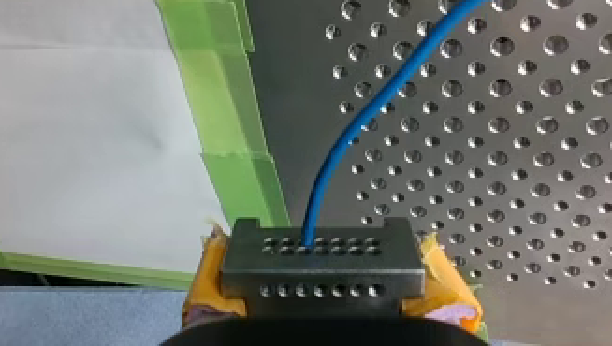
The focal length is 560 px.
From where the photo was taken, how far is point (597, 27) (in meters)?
0.218

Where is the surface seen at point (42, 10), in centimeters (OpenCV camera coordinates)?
(-13.7, -8.5, 29.7)

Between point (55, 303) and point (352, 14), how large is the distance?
38.5cm

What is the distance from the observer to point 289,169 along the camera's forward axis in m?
0.319

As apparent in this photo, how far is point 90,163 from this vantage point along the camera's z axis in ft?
1.213

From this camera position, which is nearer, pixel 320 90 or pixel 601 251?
pixel 320 90

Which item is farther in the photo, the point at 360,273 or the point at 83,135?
the point at 83,135

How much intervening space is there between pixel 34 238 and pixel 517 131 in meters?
0.383

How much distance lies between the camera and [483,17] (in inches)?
8.96

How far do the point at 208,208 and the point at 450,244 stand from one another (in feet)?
0.502

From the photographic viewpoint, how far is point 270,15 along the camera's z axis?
0.254 m

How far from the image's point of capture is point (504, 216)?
11.82 inches

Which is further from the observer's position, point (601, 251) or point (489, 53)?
point (601, 251)

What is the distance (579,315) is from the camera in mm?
339

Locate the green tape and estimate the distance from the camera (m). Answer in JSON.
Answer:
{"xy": [223, 79], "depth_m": 0.286}

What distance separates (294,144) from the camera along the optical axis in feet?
0.999

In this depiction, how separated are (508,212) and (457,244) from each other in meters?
0.039

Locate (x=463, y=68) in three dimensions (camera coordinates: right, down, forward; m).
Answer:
(0.068, -0.046, 0.246)
